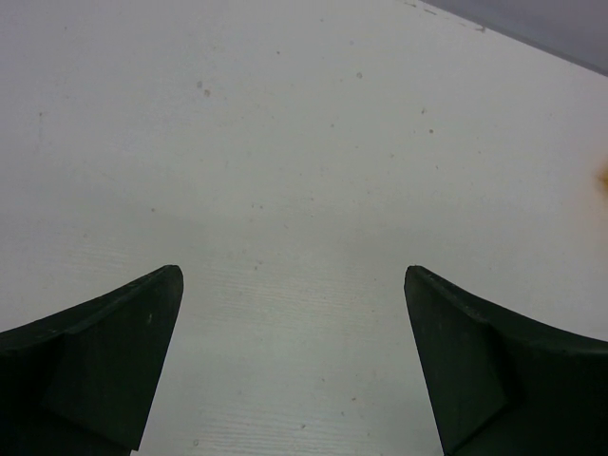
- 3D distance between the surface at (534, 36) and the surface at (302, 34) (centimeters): 39.5
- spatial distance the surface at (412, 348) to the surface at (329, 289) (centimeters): 10.2
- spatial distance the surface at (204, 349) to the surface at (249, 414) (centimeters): 6.4
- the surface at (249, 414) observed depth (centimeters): 29.9
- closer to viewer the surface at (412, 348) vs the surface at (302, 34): surface at (412, 348)
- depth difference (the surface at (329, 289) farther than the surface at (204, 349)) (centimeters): 4.9
